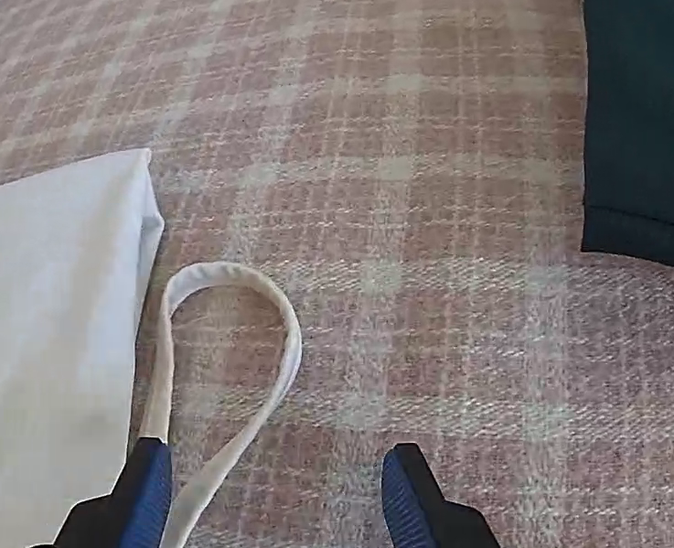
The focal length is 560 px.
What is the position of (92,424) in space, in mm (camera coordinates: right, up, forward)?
(-68, -42, 144)

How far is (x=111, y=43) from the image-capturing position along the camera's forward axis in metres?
0.258

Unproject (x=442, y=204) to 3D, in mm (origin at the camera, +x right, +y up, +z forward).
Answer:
(31, 20, 162)

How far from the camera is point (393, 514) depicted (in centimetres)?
10.6

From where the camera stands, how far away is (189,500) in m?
0.134

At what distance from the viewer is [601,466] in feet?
0.383

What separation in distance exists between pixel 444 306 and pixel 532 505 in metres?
0.056

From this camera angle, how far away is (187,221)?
0.182 meters

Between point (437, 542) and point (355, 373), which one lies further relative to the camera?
point (355, 373)

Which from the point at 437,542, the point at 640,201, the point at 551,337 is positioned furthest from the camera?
the point at 551,337

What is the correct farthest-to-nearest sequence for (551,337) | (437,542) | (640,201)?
1. (551,337)
2. (640,201)
3. (437,542)

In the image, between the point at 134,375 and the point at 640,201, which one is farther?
the point at 134,375

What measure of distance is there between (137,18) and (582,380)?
267mm

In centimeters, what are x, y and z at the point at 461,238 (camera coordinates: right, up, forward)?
(3.5, 1.0, 15.5)

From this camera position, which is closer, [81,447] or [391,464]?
[391,464]

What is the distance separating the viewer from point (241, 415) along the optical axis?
0.143 meters

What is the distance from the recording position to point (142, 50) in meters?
0.246

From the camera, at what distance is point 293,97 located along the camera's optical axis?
0.201 metres

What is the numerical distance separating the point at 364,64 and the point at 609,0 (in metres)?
0.098

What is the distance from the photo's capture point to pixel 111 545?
7.7 centimetres

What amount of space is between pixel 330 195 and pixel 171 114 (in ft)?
0.278

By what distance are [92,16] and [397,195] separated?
0.762 ft

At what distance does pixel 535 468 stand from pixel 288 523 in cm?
6.0
